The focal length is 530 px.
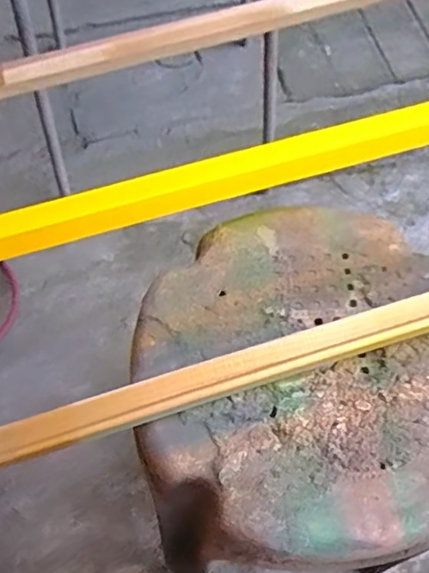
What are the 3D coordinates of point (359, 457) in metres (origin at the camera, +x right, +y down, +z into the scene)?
(0.111, 0.131, 0.379)

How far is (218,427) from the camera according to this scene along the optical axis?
0.394 metres

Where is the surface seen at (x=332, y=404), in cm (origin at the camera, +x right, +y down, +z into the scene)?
(9.3, 9.5, 40.1)

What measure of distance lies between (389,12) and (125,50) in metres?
0.961

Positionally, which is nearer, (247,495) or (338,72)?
(247,495)

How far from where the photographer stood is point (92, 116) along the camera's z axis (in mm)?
1250

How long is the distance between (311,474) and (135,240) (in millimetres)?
730

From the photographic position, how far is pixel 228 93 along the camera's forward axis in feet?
4.073

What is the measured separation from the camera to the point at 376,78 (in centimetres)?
126.6

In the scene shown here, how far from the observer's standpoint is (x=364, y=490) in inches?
14.45

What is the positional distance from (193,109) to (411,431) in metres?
0.951

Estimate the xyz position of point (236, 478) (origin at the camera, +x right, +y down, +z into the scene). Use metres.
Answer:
(0.017, 0.144, 0.371)

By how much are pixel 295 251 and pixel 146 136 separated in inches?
29.39

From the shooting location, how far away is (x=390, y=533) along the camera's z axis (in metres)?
0.350

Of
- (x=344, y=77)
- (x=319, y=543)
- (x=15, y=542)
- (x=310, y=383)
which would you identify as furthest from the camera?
(x=344, y=77)

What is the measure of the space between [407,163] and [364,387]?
2.779ft

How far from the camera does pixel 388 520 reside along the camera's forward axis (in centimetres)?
35.4

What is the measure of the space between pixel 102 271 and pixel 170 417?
62.6cm

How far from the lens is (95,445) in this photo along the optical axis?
80.1 cm

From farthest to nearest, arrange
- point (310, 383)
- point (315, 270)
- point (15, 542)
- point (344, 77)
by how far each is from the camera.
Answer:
point (344, 77) > point (15, 542) > point (315, 270) > point (310, 383)

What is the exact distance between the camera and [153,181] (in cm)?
46.8

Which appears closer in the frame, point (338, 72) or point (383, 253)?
point (383, 253)

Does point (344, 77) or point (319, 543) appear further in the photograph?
point (344, 77)
